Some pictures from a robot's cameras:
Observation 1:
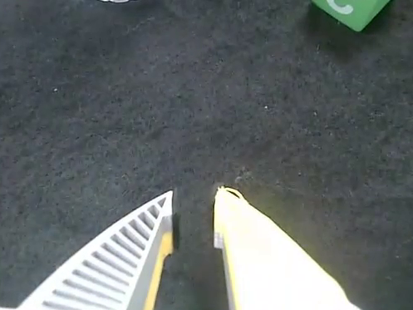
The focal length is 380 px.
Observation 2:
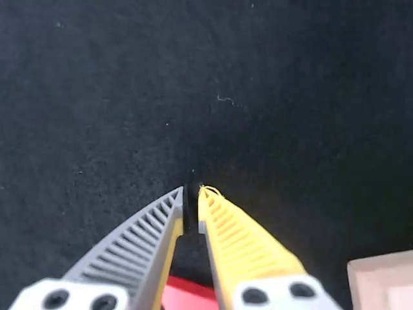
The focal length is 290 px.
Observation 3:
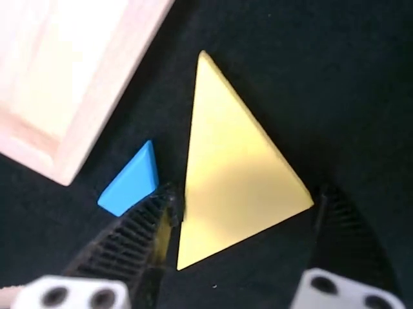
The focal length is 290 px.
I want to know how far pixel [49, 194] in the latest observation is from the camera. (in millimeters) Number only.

129

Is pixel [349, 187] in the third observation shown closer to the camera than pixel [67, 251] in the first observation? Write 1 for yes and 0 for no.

1

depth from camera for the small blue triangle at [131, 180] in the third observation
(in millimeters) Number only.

120

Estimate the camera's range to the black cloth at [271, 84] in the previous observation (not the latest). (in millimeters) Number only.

106

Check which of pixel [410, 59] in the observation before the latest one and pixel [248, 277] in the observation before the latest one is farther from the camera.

pixel [410, 59] in the observation before the latest one

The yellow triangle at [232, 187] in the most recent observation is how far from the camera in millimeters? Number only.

115

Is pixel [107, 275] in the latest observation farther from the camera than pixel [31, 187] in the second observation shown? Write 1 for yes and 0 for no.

0

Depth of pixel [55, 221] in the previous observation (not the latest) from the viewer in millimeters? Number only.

119

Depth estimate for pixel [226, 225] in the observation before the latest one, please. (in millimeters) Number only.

101

